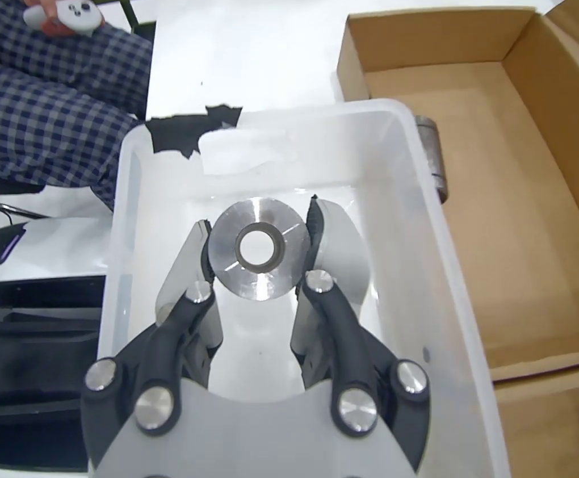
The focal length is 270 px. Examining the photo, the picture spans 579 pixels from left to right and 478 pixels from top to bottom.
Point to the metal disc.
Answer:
(233, 272)

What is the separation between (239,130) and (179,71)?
0.721 feet

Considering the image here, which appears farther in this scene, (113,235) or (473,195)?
(473,195)

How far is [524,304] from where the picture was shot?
0.24 m

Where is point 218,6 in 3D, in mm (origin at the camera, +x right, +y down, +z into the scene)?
(-102, -337, 353)

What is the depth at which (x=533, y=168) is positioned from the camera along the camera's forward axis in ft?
0.90

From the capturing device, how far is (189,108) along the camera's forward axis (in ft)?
0.98

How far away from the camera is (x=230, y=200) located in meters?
0.26

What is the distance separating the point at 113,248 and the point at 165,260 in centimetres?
9.8

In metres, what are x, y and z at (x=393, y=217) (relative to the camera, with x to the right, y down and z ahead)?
(0.075, -0.016, 0.204)

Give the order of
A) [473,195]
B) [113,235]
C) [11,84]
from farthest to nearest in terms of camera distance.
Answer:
[11,84] > [473,195] > [113,235]

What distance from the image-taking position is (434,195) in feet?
0.53

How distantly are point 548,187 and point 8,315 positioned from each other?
0.89 m

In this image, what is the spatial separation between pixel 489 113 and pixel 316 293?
1.100 feet

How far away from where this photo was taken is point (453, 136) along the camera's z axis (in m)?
0.28

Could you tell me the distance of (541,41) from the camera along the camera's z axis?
26.3cm

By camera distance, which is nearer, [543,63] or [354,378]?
[354,378]

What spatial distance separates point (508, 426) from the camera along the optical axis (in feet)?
0.69
